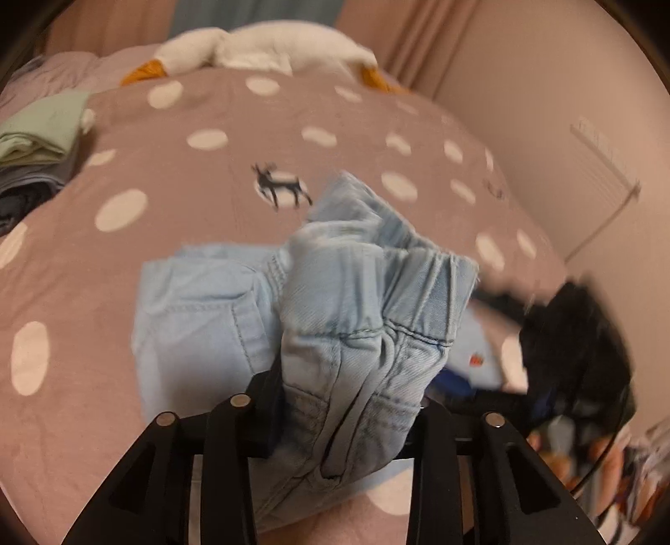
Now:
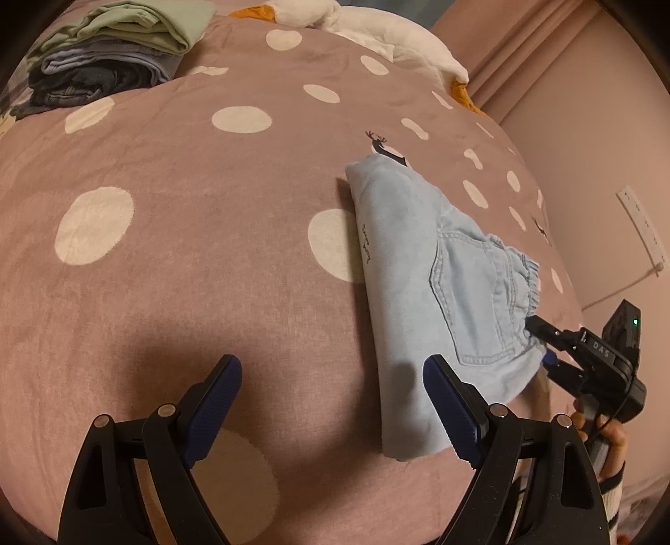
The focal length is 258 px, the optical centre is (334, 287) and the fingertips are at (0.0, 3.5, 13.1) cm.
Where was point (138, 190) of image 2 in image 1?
[48, 321]
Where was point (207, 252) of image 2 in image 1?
[98, 367]
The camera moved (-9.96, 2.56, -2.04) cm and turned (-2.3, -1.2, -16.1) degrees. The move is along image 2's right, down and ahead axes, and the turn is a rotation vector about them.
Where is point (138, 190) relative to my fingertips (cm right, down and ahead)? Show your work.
Match in image 1: (48, 321)
Lens distortion: too large to triangulate
Depth ≈ 14.0 cm
Right of the camera ≈ -14.4 cm
Down from the camera ≈ -7.1 cm
Offset = (right, down, depth) − fingertips = (-14.4, -7.1, 14.0) − (0.0, 3.5, 13.1) = (-14.4, -10.6, 0.9) cm
Between the fingers? no
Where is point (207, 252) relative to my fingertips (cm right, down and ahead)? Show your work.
Match in image 1: (98, 367)
Lens distortion: too large to triangulate
Depth ≈ 14.7 cm
Right of the camera ≈ -8.0 cm
Down from the camera ≈ -2.2 cm
Offset = (right, down, depth) − fingertips = (-8.0, -2.2, 14.7) − (0.0, 3.5, 13.1) = (-8.0, -5.7, 1.6) cm
Between the fingers? no
